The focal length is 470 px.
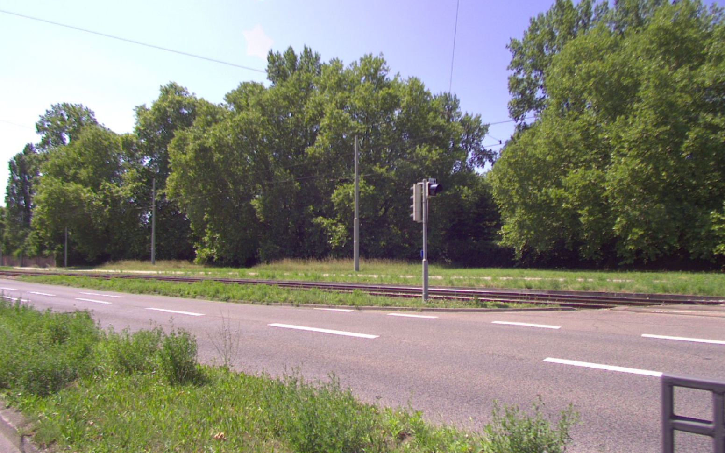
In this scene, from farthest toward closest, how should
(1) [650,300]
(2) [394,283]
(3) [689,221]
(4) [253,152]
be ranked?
(4) [253,152], (3) [689,221], (2) [394,283], (1) [650,300]

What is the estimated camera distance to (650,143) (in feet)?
106

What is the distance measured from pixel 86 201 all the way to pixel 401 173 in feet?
138

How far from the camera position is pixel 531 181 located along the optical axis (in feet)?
129

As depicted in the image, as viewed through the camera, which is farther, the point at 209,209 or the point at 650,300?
the point at 209,209

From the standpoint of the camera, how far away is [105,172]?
63.1 m

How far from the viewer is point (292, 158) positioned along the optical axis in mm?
53527

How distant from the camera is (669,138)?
35.0m

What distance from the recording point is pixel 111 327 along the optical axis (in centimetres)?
1040

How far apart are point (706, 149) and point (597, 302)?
75.8ft

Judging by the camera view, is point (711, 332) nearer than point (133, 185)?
Yes

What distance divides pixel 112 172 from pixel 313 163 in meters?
33.4

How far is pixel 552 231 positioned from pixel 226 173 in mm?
32919

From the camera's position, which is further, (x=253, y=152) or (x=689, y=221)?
(x=253, y=152)

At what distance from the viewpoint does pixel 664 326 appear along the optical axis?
31.0 ft

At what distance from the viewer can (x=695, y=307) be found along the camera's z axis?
41.6 feet

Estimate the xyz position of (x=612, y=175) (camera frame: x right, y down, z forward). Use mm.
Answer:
(17613, -3496, 33210)

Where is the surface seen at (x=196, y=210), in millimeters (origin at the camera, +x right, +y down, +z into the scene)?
(-16933, -1525, 47532)

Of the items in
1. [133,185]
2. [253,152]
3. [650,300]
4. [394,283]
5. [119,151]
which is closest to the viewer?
[650,300]

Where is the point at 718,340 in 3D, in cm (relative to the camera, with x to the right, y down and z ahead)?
(617, 192, 806)

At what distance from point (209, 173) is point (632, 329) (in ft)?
151

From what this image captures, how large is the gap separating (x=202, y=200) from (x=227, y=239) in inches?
191

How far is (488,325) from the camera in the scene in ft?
33.9
